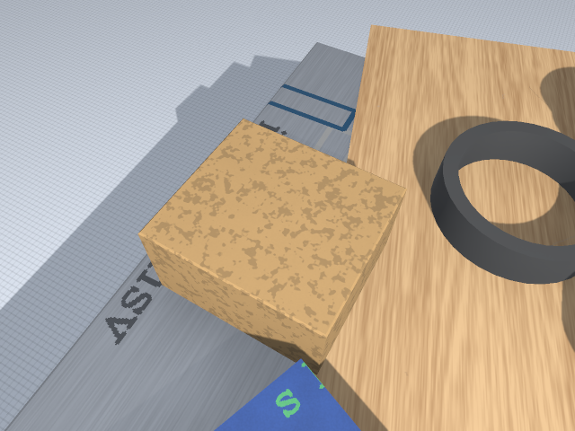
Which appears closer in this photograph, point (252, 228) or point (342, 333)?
point (252, 228)

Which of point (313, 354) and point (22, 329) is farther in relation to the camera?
point (22, 329)

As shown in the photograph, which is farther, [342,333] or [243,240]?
[342,333]

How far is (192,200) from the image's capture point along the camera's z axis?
195mm

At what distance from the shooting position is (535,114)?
0.986 feet

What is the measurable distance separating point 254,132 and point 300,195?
0.04 meters

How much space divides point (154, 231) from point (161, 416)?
0.08 meters

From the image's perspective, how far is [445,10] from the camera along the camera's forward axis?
1.54 meters

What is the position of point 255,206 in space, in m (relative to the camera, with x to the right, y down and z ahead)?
(-0.014, -0.004, 0.193)

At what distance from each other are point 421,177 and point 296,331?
0.14 m

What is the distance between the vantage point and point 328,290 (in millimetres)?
172

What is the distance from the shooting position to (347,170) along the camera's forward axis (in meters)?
0.21

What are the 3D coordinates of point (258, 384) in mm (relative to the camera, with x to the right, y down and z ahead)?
(-13, 75, 201)

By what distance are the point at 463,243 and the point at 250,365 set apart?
123 millimetres

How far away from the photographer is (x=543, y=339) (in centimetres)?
21.3

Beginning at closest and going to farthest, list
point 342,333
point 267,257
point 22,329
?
point 267,257, point 342,333, point 22,329

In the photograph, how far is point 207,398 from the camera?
19.7 cm

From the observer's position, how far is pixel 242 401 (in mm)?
196

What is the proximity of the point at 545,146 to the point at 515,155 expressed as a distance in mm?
17

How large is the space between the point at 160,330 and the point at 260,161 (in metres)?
0.09

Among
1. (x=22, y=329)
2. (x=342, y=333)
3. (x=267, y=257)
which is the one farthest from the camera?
(x=22, y=329)

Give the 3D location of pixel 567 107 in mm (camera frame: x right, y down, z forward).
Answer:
(188, -73, 305)

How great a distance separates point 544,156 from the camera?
26.4 cm
